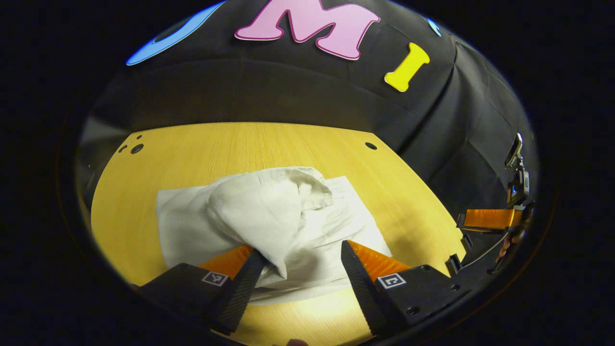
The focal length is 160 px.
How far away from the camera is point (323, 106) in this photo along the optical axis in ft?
1.592

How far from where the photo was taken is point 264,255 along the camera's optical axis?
0.123 m

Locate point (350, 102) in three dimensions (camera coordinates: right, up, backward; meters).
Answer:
(0.160, 0.304, -0.490)

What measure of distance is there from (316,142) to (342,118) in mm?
193

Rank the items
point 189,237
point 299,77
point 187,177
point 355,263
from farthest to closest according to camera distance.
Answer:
point 299,77 > point 187,177 > point 189,237 > point 355,263

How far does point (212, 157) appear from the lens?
12.75 inches

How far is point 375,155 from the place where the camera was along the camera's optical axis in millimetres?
537

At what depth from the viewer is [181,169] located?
268 mm

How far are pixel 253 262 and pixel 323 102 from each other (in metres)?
0.525

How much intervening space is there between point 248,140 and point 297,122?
0.213 m

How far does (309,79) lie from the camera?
368 mm

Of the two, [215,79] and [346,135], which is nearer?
[215,79]

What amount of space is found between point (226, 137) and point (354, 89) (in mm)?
456

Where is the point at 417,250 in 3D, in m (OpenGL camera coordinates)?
(0.257, -0.199, -0.249)

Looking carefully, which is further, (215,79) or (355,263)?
(215,79)

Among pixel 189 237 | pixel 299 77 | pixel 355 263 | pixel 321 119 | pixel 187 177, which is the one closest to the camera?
pixel 355 263

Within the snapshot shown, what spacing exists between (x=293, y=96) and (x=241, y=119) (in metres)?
0.194

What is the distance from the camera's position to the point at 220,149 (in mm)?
352

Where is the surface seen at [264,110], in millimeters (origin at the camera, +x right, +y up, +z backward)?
(-139, 241, -450)

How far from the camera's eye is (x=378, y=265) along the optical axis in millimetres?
89

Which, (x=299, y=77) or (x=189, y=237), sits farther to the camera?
(x=299, y=77)

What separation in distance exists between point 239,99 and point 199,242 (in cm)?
43.4

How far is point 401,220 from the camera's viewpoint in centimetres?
31.5
